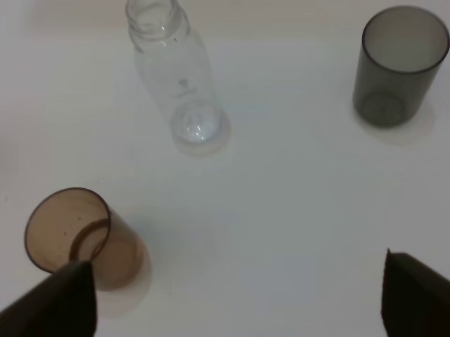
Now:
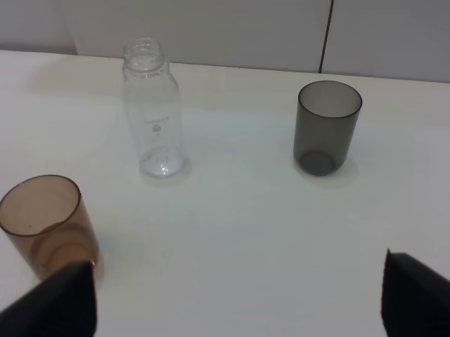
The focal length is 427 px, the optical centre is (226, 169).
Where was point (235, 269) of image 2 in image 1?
[291, 259]
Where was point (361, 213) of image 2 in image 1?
[438, 177]
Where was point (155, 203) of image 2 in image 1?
[195, 179]
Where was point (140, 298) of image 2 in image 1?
[192, 297]
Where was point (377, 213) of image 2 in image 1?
out of view
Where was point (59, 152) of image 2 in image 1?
[81, 118]
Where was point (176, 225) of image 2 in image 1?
[220, 205]
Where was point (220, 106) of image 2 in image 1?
[259, 34]
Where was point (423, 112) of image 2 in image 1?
out of view
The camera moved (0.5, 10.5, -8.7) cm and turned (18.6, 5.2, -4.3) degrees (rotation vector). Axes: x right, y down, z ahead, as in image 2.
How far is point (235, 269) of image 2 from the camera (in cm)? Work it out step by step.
Same point in image 1: (291, 259)
Lens distortion: small
With the camera's turn undone = (291, 259) rotated by (-18.6, -5.2, 4.3) degrees = (244, 423)
Disparity in y = 423 − 269 = 154 px
Pixels from centre = 423 − 169 = 254 px
Depth = (focal length × move down − pixels from centre × move ahead) ÷ disparity = (427 × 10.5 − 254 × (-8.7)) ÷ 154 = (4483.5 − (-2209.8)) ÷ 154 = 6693.3 ÷ 154 = 43.5 cm
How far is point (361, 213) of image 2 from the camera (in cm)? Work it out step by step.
Same point in image 1: (438, 177)
Lens distortion: small
With the camera's turn undone = (438, 177) rotated by (-18.6, -5.2, 4.3) degrees = (397, 334)
Disparity in y = 334 − 213 = 121 px
Pixels from centre = 334 − 169 = 165 px
Depth = (focal length × move down − pixels from centre × move ahead) ÷ disparity = (427 × 10.5 − 165 × (-8.7)) ÷ 121 = (4483.5 − (-1435.5)) ÷ 121 = 5919 ÷ 121 = 48.9 cm
